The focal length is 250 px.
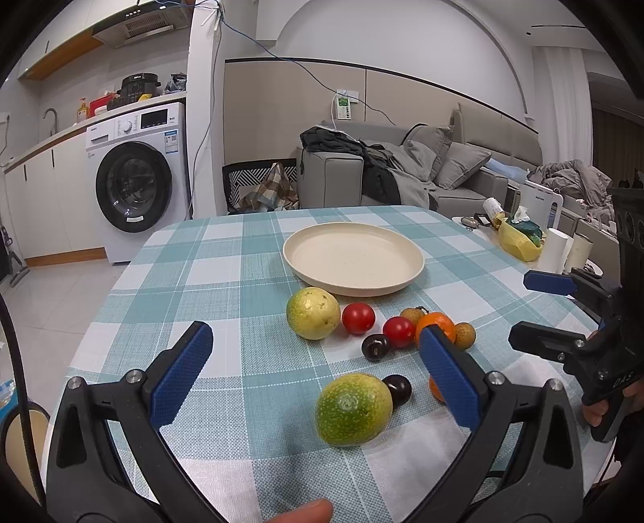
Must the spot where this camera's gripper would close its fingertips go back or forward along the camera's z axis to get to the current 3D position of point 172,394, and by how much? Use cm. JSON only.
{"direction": "back", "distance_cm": 6.5}

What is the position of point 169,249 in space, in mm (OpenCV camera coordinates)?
(-258, -3, 383)

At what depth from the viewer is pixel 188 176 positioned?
1107 mm

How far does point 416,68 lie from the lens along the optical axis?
4.996 feet

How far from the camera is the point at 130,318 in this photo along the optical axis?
223mm

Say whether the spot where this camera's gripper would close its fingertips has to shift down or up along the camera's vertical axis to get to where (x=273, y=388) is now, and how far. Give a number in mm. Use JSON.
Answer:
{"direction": "down", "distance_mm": 74}

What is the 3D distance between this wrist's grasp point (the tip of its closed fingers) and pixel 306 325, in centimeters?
7.5

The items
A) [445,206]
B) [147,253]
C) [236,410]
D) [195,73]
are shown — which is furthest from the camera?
[445,206]

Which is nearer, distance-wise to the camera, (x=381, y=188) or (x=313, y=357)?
(x=313, y=357)

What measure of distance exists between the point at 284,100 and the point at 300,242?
4.988 ft

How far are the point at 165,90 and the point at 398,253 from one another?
135.2 cm

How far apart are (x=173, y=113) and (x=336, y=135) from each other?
0.807 metres

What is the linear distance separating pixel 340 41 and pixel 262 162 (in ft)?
3.722

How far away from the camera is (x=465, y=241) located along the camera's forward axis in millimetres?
442

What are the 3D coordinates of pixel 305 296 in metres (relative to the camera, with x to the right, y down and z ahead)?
(-0.008, 0.039, 0.211)

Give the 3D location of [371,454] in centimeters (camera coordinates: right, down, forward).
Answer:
(3.8, 13.8, 12.2)

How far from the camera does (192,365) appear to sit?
8.5cm

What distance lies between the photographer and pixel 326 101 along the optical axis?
1.532 m

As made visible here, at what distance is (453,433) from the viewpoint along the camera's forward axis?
0.125m

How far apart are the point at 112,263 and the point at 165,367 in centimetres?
167.2

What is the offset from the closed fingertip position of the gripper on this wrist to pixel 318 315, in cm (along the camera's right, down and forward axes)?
(0.3, 1.8, 6.9)

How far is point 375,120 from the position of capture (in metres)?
1.650

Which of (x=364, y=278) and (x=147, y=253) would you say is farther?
(x=147, y=253)

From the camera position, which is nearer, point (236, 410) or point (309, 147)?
point (236, 410)

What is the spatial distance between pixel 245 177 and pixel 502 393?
174.5 cm

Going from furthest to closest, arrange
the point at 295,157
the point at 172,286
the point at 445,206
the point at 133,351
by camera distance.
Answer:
the point at 295,157, the point at 445,206, the point at 172,286, the point at 133,351

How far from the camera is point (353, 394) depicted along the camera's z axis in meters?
0.124
